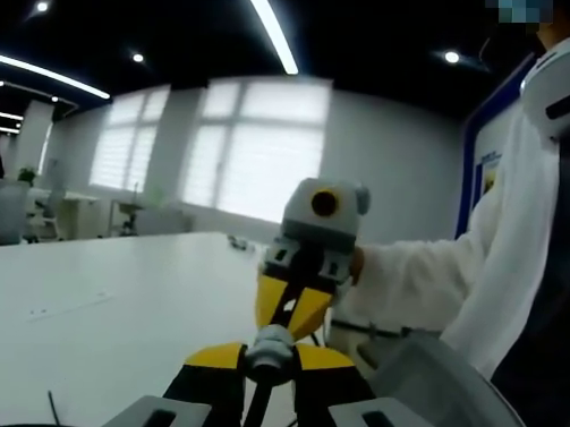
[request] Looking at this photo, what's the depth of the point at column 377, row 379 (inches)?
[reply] ~9.4 inches
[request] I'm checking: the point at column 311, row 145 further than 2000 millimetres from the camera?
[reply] yep
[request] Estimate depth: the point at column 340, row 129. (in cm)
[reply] ~238.1 centimetres
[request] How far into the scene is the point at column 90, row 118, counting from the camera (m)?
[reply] ~3.259 metres
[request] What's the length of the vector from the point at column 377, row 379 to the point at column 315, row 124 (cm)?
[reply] ~250.8 centimetres
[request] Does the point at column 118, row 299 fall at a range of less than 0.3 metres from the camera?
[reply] nope
